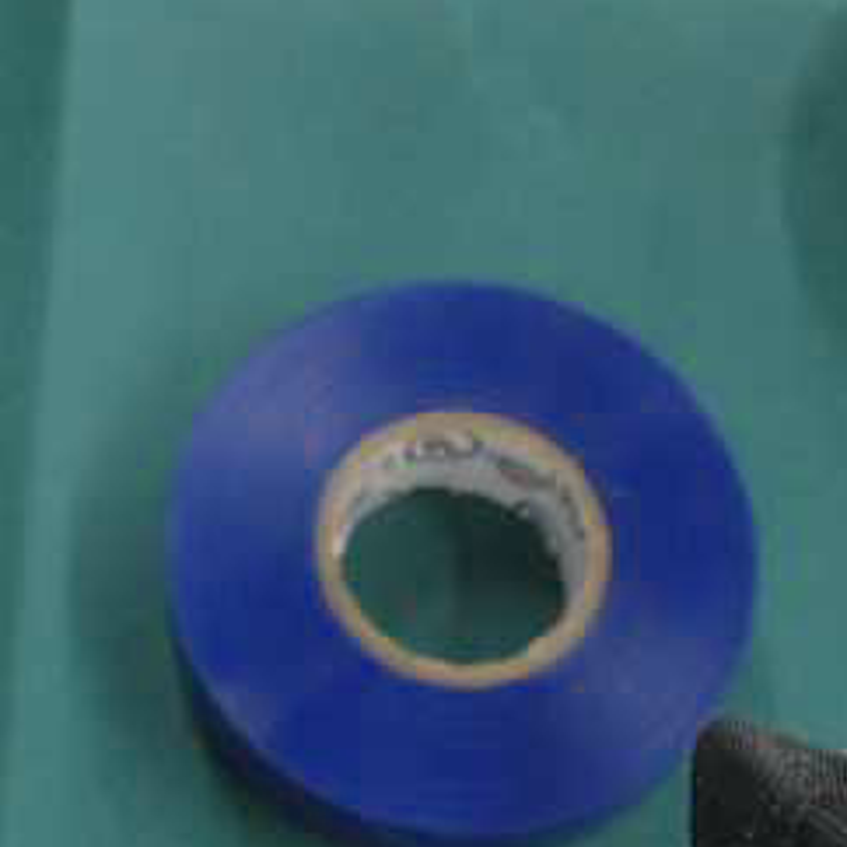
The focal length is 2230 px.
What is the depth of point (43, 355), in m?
0.300
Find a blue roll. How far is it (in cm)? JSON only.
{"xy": [495, 393], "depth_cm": 28.4}
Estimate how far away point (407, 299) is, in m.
0.287
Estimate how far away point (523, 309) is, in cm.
28.7
